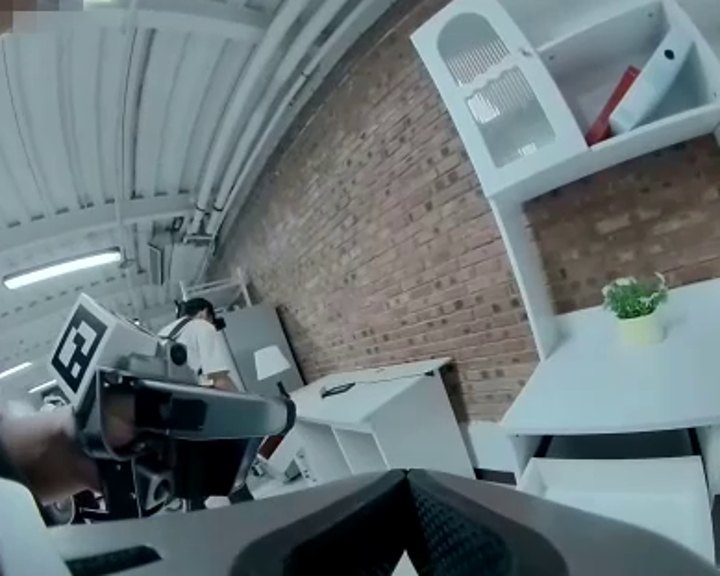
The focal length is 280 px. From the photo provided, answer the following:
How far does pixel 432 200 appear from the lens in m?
1.23

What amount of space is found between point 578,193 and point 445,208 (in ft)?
1.80

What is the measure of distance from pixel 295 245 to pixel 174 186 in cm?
159.2

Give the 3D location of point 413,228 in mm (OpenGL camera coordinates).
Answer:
(251, 289, -1332)

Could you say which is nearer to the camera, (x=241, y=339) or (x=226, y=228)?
(x=241, y=339)

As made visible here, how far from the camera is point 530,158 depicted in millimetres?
629

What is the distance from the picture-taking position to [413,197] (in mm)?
1303

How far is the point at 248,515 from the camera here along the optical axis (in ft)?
0.20

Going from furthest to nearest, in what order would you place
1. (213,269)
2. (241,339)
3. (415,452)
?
(213,269) > (241,339) > (415,452)

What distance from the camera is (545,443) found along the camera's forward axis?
539 mm

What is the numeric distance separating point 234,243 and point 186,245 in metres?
0.59

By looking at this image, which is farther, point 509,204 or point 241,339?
point 241,339

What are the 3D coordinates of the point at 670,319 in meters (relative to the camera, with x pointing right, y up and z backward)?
(0.854, -0.048, -0.489)

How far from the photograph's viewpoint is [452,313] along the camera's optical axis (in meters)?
1.25

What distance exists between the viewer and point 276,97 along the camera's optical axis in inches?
64.28

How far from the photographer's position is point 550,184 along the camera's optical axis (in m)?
0.74

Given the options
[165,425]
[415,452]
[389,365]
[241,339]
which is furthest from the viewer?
[241,339]

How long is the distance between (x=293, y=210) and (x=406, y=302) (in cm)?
115.9

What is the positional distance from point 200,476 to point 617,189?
3.888 ft

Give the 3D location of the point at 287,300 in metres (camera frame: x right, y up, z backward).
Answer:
(-0.616, -0.102, -2.404)

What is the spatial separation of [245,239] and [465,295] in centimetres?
238.5

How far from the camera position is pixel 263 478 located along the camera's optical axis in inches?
87.34

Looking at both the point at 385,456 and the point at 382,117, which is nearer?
the point at 385,456
